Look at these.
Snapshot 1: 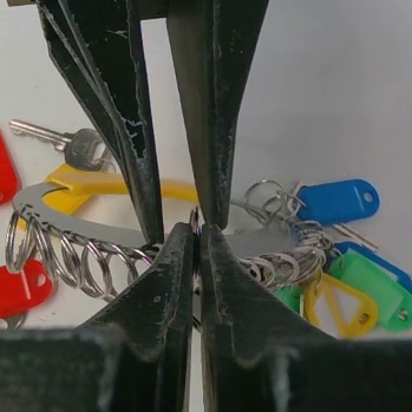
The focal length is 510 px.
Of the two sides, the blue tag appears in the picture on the right.
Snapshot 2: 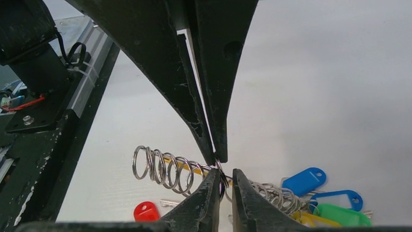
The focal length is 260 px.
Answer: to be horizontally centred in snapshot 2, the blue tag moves left.
